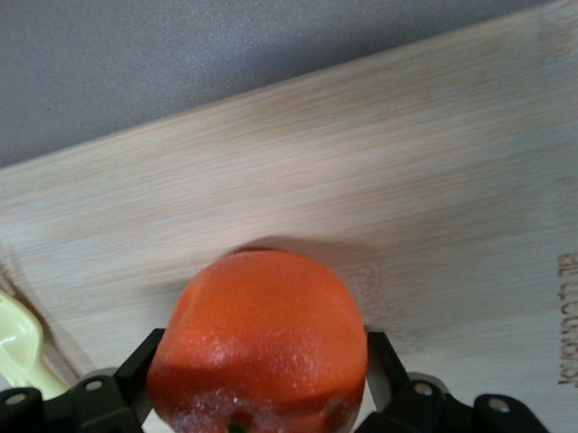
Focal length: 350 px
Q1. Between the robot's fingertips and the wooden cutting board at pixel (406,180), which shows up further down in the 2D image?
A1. the robot's fingertips

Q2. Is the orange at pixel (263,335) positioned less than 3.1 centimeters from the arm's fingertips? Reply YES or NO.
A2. NO

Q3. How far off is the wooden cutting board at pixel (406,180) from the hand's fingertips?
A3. 10.0 centimeters

